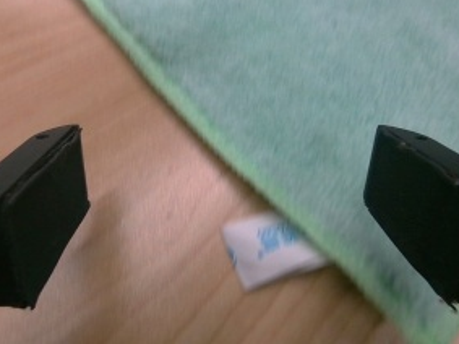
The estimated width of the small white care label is 0.9 inches.
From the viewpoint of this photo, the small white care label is 4.4 inches away.
